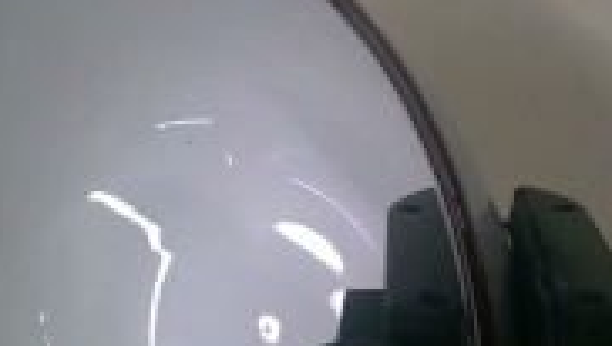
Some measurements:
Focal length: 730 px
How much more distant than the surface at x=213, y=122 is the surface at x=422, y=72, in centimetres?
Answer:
3.2
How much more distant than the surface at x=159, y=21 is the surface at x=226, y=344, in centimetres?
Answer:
3.5
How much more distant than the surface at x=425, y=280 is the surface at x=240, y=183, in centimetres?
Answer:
4.9
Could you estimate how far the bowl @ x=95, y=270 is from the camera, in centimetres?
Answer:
13.0
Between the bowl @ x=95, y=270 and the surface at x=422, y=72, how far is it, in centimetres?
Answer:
7.1
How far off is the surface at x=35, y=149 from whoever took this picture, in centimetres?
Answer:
11.2
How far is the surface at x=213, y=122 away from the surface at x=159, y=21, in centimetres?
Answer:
2.1
